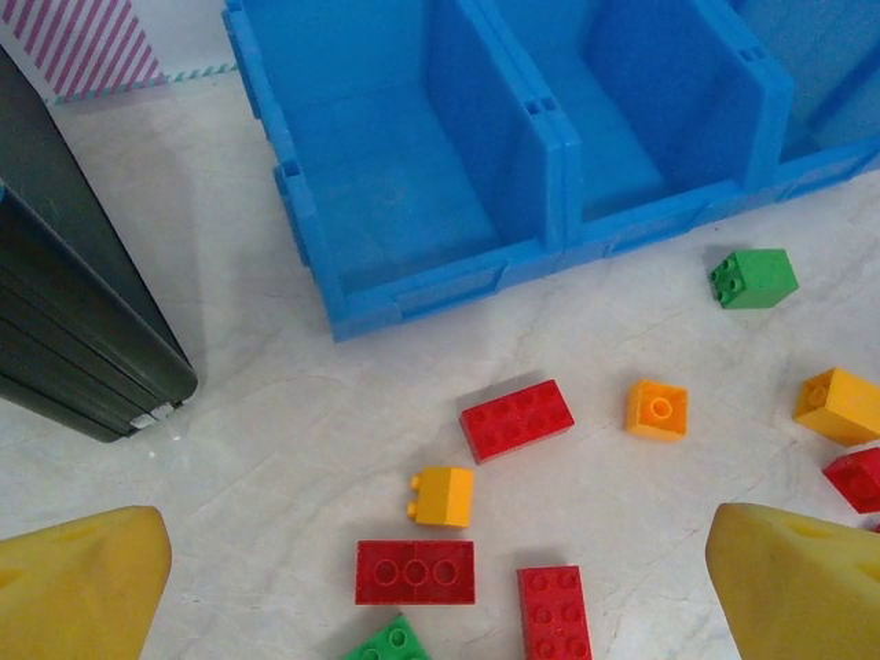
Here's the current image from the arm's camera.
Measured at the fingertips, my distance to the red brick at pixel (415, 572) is 220 millimetres.
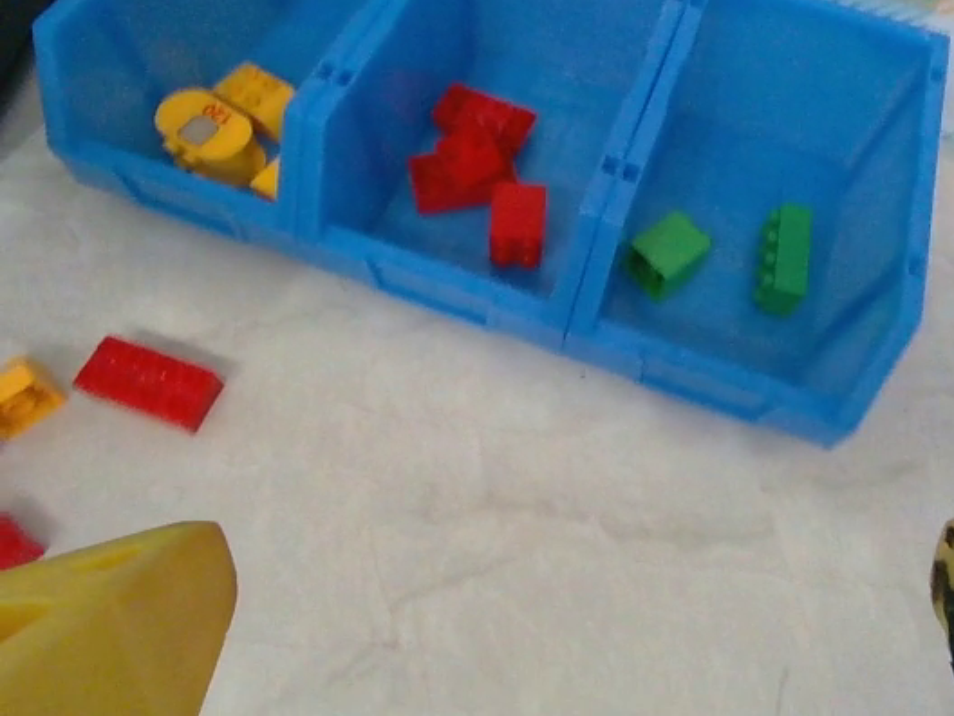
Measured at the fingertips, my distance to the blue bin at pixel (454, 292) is 291 millimetres.
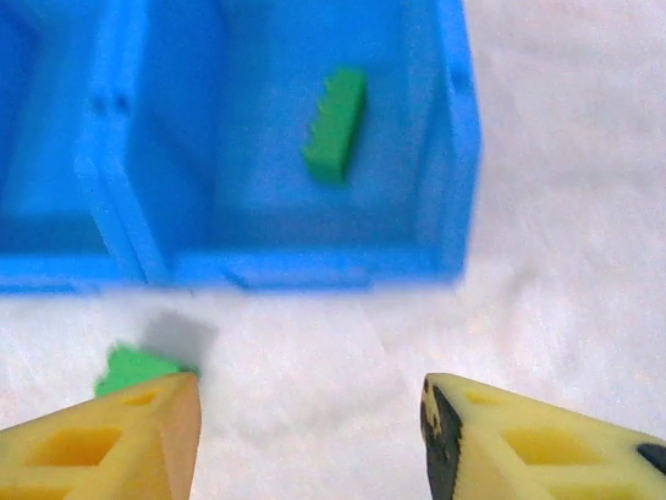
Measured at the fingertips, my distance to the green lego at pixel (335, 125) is 204 millimetres.
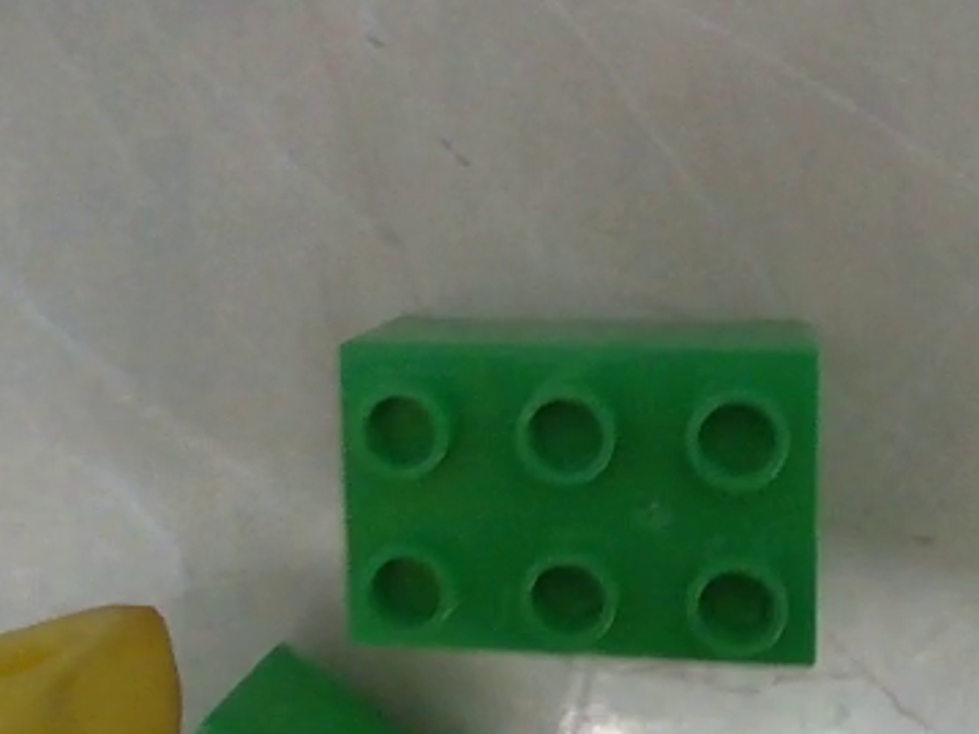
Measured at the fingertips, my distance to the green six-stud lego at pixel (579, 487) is 17 millimetres.
